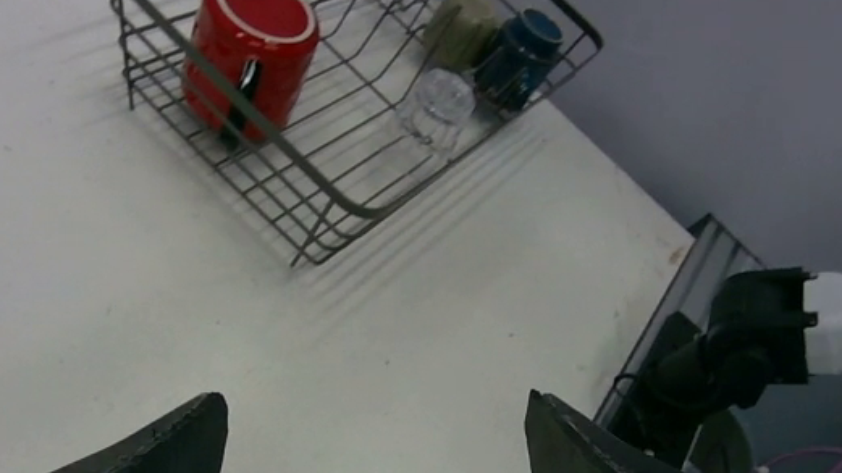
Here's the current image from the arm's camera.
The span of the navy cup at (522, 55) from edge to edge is 2.7 inches.
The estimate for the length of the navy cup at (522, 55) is 3.7 inches.
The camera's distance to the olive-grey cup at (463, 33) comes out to 24.2 inches.
